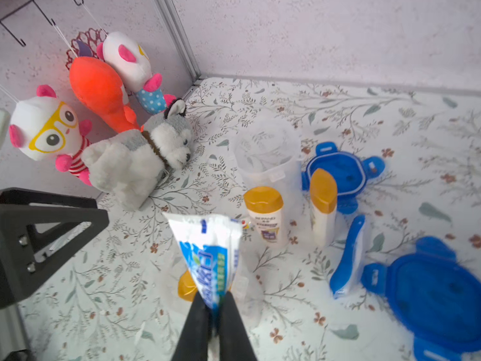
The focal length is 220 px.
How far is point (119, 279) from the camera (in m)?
0.392
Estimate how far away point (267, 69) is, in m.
0.568
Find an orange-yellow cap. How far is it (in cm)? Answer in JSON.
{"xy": [322, 188], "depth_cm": 21.8}
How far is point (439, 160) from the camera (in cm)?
30.3
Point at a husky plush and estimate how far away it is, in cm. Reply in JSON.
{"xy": [127, 161], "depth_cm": 41.4}
